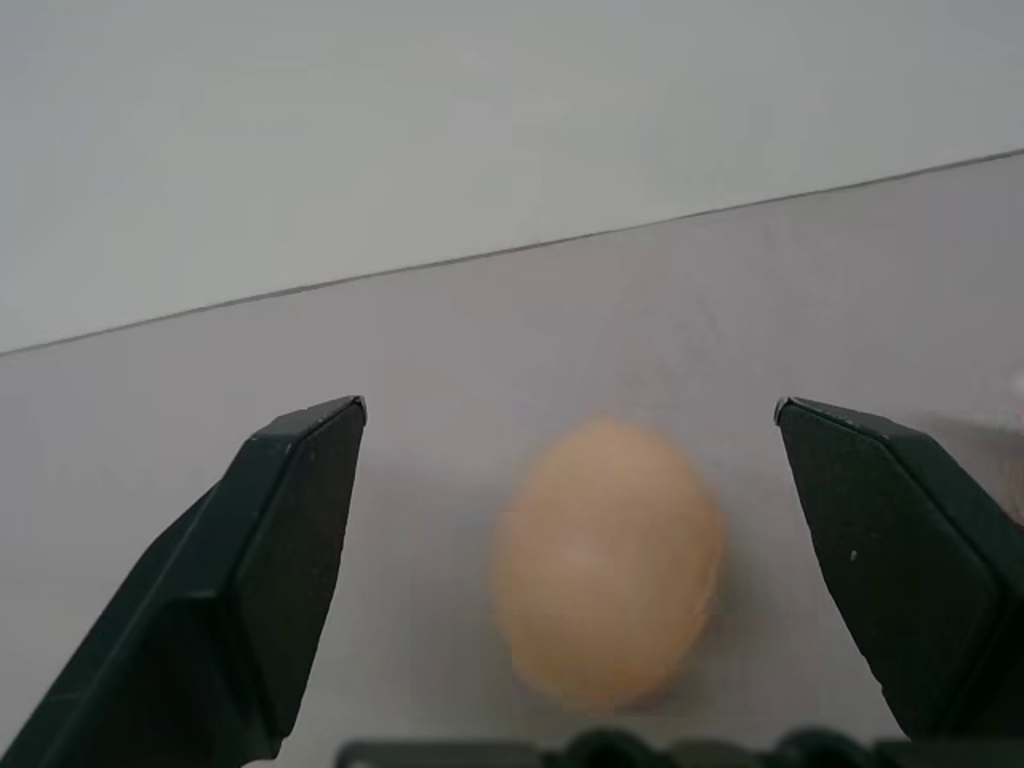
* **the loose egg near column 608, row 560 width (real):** 39 mm
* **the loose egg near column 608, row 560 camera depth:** 99 mm
